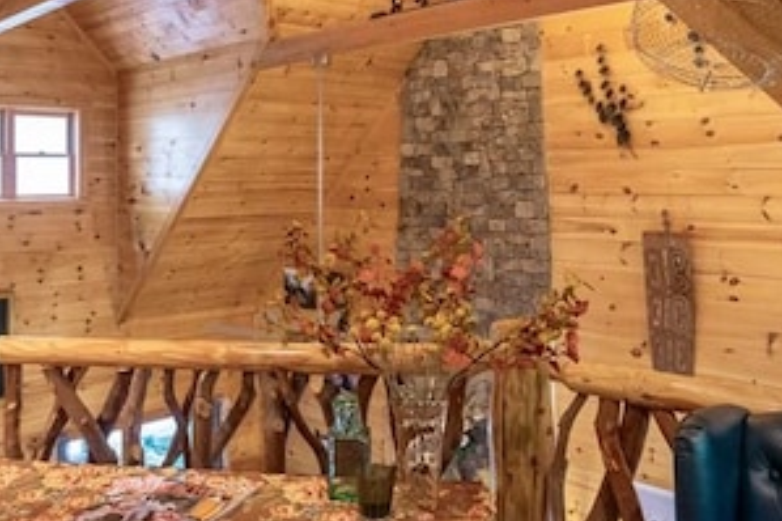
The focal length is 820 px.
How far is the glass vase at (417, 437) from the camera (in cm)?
189.1
